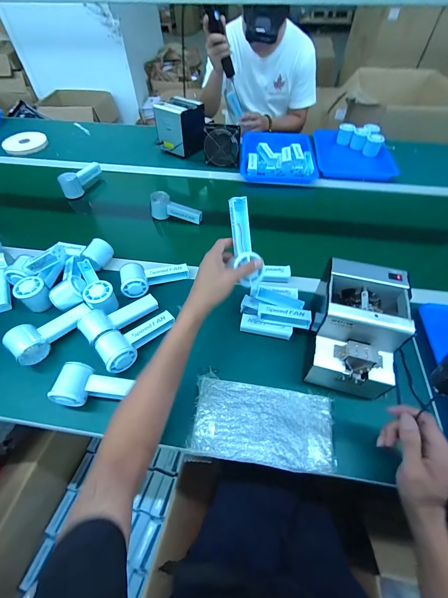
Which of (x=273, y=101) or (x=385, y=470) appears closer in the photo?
(x=385, y=470)

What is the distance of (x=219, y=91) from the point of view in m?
1.08

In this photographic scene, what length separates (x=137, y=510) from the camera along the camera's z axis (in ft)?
2.58

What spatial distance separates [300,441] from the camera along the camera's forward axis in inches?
16.94

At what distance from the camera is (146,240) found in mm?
1115

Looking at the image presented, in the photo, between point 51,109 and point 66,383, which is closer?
point 66,383

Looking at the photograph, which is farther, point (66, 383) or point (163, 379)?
point (66, 383)

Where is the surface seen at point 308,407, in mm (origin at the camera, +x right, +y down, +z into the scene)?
(146, 186, 464)

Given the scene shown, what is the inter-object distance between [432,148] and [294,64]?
62.6cm

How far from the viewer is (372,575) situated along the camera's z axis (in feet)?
2.04

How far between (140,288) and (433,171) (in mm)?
1149

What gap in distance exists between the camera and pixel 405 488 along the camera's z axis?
13.53 inches

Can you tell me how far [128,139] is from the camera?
1117mm

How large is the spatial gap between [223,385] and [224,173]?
2.380 feet

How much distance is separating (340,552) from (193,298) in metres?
0.54

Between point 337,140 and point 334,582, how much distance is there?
127.2cm

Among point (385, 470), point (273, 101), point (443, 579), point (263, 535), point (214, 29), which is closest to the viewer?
point (443, 579)

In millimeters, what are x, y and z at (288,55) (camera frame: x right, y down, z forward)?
(253, -949, 1052)

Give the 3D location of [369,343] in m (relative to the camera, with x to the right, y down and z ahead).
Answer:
(0.233, 0.072, 0.434)

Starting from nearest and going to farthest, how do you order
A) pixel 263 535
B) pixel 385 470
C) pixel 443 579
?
pixel 443 579
pixel 385 470
pixel 263 535

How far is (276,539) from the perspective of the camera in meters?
0.48

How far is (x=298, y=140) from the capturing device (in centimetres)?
103.7

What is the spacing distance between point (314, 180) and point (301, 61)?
58.3 centimetres
